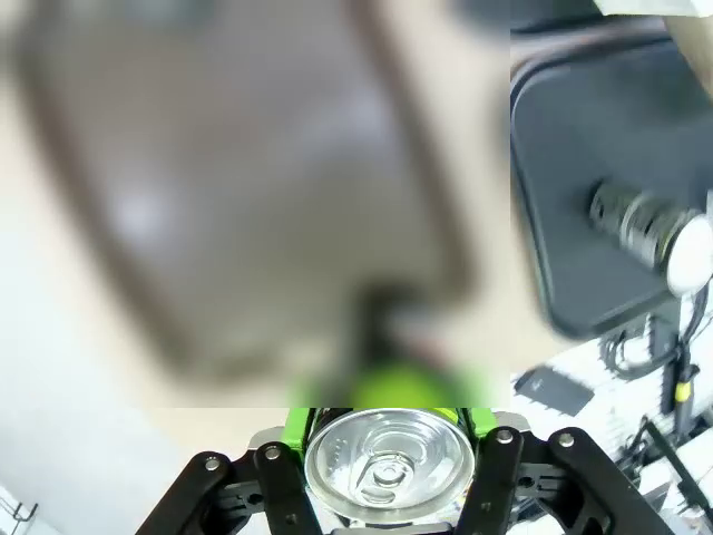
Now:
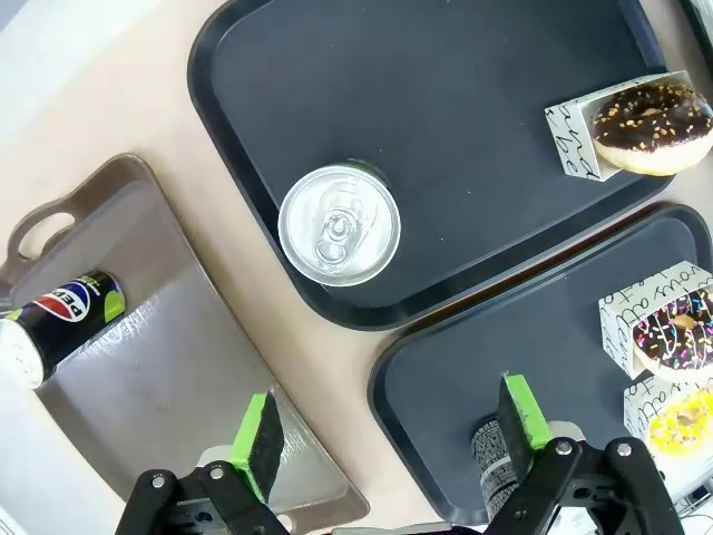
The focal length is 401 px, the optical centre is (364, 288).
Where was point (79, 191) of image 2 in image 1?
out of view
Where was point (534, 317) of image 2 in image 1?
[644, 80]
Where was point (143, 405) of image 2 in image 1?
[195, 145]
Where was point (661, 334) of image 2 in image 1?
out of view
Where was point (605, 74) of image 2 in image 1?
out of view
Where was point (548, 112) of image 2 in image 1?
out of view
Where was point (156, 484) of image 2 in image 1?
on the gripper
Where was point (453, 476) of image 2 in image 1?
[563, 265]
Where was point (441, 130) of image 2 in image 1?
out of view
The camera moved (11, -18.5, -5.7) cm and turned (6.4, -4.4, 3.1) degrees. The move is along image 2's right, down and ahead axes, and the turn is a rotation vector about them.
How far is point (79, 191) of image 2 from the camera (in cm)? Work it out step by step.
Match in image 1: out of view, so can't triangulate
Depth ≈ 25.7 cm
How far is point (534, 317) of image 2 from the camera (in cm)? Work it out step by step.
Match in image 1: (644, 80)
Lens distortion: too large to triangulate
Depth ≈ 30.8 cm
